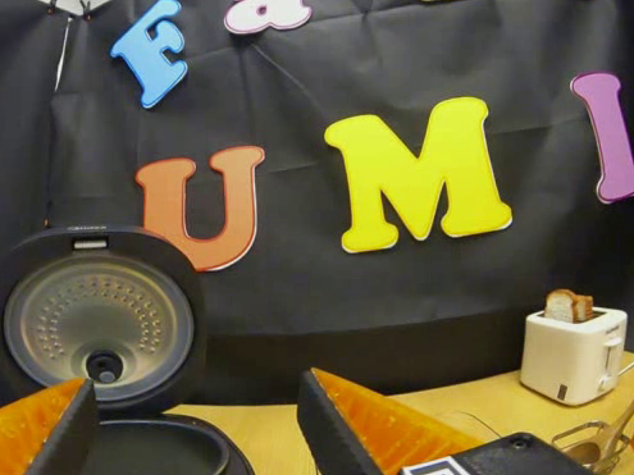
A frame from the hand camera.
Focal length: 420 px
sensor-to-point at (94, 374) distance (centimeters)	35
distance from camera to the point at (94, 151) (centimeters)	89
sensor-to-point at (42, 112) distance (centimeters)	87
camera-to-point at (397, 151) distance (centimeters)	74
